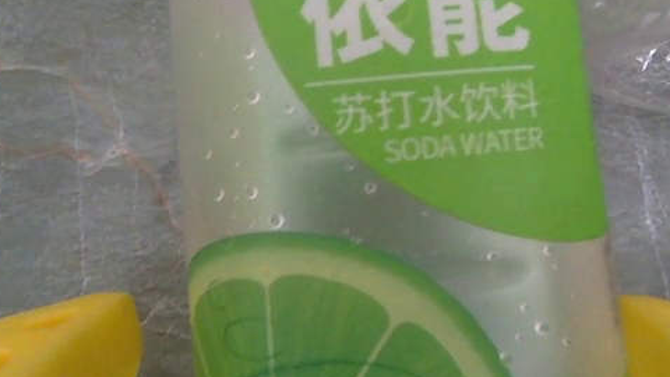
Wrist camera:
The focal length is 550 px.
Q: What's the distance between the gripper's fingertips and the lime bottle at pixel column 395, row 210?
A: roughly 4.1 centimetres
